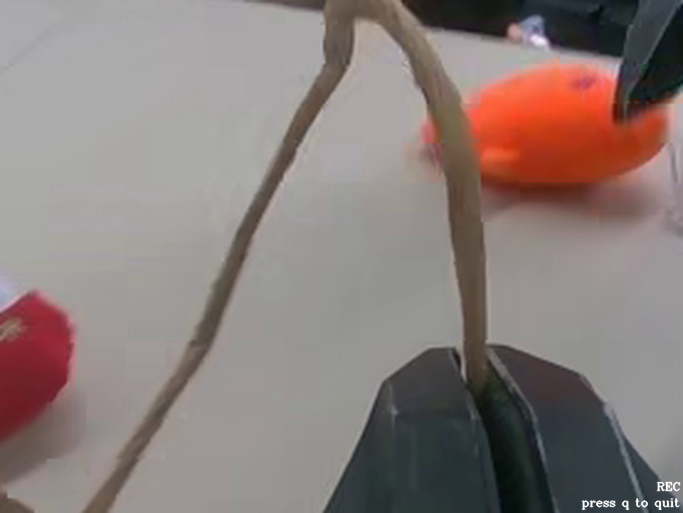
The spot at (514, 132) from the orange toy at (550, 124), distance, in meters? 0.017
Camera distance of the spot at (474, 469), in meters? 0.070
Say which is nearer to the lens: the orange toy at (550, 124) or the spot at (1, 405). spot at (1, 405)
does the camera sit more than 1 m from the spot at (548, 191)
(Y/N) N
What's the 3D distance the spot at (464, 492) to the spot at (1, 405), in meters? 0.249
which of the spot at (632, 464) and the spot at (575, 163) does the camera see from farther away spot at (575, 163)
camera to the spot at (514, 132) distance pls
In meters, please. 0.450
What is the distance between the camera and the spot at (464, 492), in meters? 0.068
